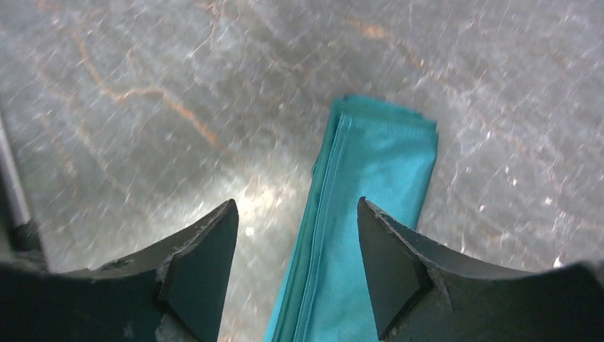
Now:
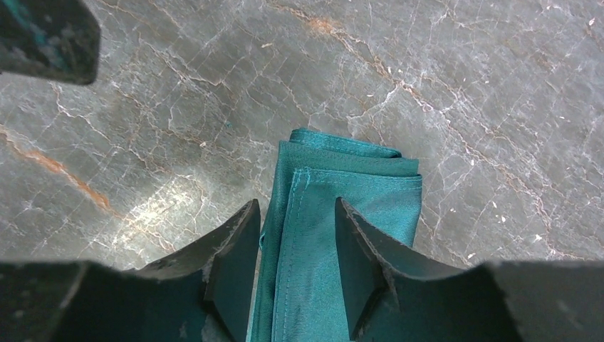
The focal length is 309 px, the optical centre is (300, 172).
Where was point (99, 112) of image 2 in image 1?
[217, 83]
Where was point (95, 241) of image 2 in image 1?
[203, 163]
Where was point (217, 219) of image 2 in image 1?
[284, 156]
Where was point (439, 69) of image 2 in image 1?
[463, 63]
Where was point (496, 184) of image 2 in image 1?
[509, 154]
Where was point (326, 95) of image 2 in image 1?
[372, 79]
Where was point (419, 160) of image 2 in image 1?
[439, 125]
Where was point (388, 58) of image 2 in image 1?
[421, 54]
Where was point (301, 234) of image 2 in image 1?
[342, 165]
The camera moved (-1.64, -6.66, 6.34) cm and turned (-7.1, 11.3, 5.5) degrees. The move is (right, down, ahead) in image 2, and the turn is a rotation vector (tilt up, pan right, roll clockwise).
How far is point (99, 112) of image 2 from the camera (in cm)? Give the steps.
In image 1: (217, 83)
Lens distortion: small
Without the rotation = (217, 83) rotated by (7.1, -11.3, -5.5) degrees = (130, 43)
Disparity in y = 43 - 112 = -69 px
Pixels from centre = 43 - 172 = -129 px
Depth = (focal length × move down - pixels from centre × move ahead) / disparity = (309 × (-6.66) - (-129) × 6.34) / (-69) = (-2057.94 - (-817.86)) / (-69) = -1240.08 / (-69) = 18.0 cm
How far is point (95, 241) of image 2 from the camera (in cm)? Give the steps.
In image 1: (203, 163)
Lens distortion: small
Without the rotation = (203, 163) rotated by (7.1, -11.3, -5.5) degrees = (127, 135)
Disparity in y = 135 - 241 = -106 px
Pixels from centre = 135 - 172 = -37 px
Depth = (focal length × move down - pixels from centre × move ahead) / disparity = (309 × (-6.66) - (-37) × 6.34) / (-106) = (-2057.94 - (-234.58)) / (-106) = -1823.36 / (-106) = 17.2 cm
